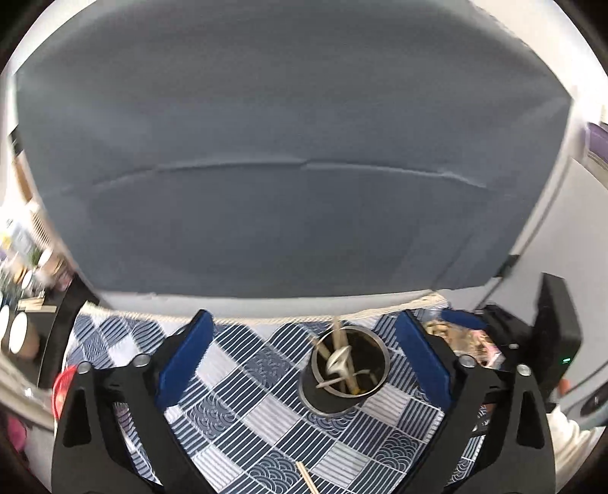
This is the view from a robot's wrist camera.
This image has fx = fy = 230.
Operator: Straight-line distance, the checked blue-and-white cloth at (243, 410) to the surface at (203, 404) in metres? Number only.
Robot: 0.075
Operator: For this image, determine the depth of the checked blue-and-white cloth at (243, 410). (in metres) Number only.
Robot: 0.323
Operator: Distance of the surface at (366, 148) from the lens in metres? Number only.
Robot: 0.280
